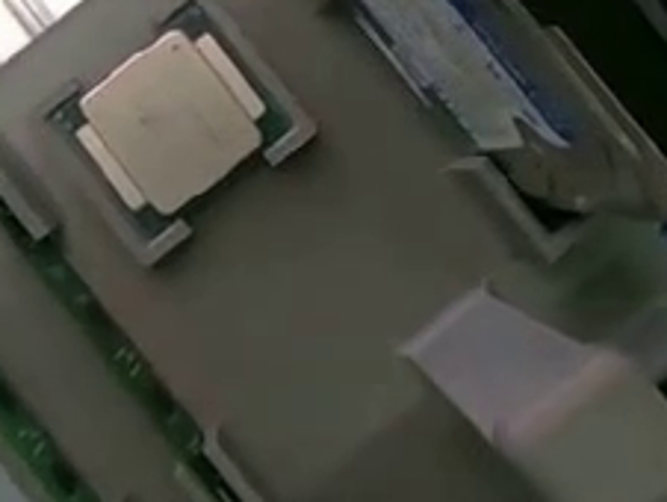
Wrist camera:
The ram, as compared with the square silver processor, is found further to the left in the image.
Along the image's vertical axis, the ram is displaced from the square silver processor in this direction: down.
